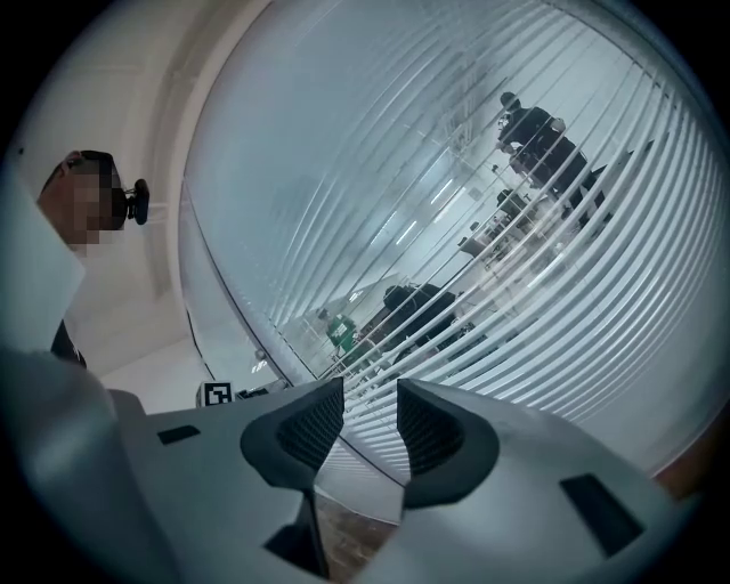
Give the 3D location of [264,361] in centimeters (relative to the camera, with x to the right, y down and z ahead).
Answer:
(-26.9, 17.7, 39.3)

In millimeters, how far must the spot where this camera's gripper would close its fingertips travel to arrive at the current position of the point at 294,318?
285

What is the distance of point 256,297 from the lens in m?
0.386

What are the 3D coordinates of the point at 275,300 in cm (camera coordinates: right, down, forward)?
(-20.3, 1.7, 35.5)

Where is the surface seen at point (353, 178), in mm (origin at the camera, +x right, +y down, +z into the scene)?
(-20, -165, 221)

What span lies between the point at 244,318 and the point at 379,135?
0.503 metres

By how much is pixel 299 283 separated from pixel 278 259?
2.51 inches

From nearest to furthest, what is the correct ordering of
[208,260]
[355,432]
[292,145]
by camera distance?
1. [292,145]
2. [355,432]
3. [208,260]

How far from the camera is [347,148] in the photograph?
208 millimetres

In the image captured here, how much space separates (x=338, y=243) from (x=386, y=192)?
107 millimetres

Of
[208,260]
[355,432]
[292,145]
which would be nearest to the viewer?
[292,145]

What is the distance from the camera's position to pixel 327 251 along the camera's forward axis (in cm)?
28.0

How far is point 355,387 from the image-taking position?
12.22 inches

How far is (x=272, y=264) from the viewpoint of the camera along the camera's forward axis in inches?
12.84

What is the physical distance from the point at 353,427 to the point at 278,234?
44.4 cm

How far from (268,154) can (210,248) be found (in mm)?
410

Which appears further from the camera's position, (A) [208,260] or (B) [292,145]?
(A) [208,260]

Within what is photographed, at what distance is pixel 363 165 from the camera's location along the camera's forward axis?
0.211 meters

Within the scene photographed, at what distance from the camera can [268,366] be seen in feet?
1.302

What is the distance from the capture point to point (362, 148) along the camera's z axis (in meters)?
0.202

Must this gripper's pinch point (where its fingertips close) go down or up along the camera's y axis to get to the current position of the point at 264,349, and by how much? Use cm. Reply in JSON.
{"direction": "down", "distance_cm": 9.1}

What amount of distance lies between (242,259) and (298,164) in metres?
0.271

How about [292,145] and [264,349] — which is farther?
[264,349]

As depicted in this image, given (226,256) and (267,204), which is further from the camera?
(226,256)

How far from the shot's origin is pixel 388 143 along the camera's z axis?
0.189 metres

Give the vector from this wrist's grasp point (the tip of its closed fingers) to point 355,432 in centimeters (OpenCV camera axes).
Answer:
(-2.1, 27.7, 23.4)
